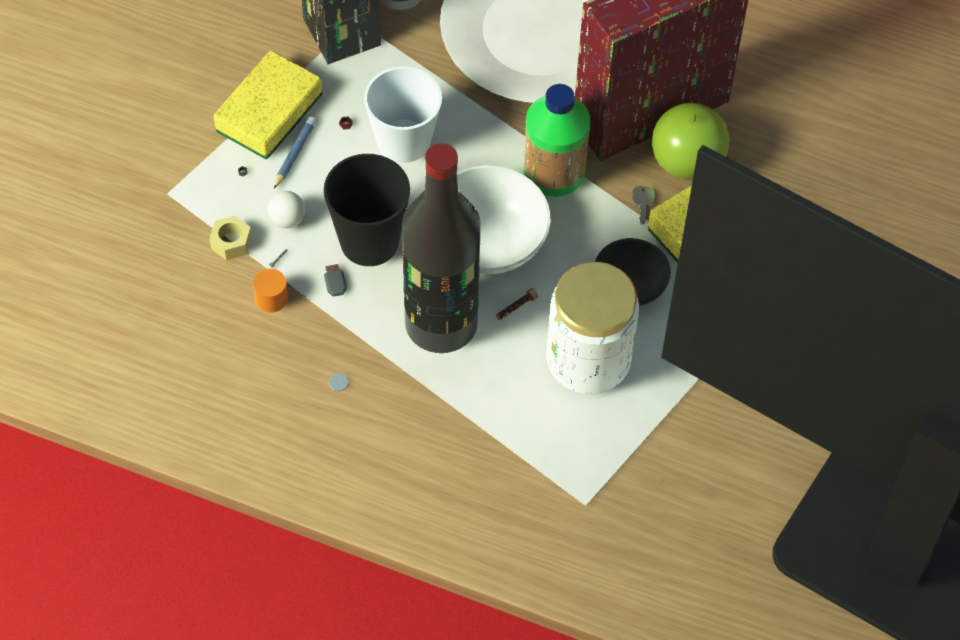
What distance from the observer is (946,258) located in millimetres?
2338

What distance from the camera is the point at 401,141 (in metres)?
2.34

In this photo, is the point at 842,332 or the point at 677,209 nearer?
the point at 842,332

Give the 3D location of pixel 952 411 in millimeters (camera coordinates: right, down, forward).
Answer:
(410, 79, 1912)

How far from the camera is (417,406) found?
7.344 feet

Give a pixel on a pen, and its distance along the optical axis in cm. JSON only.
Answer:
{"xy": [295, 150], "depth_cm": 238.1}

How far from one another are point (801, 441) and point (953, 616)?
23.3 centimetres

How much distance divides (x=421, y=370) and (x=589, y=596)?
0.978ft

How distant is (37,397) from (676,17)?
75.4 centimetres

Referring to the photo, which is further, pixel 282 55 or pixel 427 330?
pixel 282 55

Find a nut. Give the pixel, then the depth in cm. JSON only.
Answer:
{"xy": [228, 228], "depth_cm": 232.9}

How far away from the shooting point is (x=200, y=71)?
2446 mm

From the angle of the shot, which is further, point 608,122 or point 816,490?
point 608,122

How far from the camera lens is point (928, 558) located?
2078 millimetres

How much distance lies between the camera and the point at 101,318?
2285mm

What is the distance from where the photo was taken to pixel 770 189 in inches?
71.43

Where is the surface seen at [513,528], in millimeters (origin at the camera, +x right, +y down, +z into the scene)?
(33, 205, 2172)

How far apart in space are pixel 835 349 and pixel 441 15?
0.73 m

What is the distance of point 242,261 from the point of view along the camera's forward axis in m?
2.32
